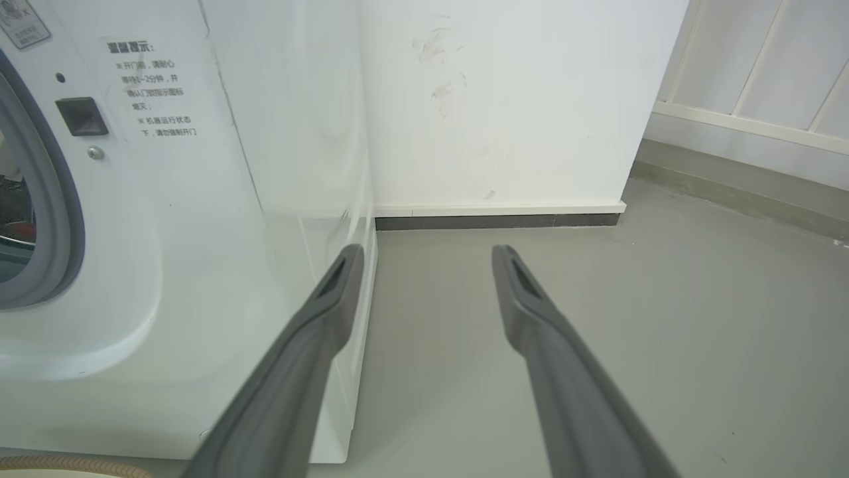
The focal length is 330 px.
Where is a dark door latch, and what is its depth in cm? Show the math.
Position in the image: (81, 115)
Endpoints: (73, 97), (90, 135)
Size in the image = √((90 − 73)² + (135 − 97)²) = 42 px
Actual size ≈ 2.2 cm
Distance = focal length × actual size / size in the image = 330 × 2.2 / 42 = 17.3 cm
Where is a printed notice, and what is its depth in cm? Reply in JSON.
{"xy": [149, 85], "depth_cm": 15.9}
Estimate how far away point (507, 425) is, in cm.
49.7
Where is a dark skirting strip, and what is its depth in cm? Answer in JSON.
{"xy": [497, 222], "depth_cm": 92.6}
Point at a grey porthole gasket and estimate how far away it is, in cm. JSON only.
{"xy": [66, 220], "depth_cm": 22.4}
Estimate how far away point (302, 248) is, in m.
0.280
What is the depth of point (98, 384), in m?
0.311
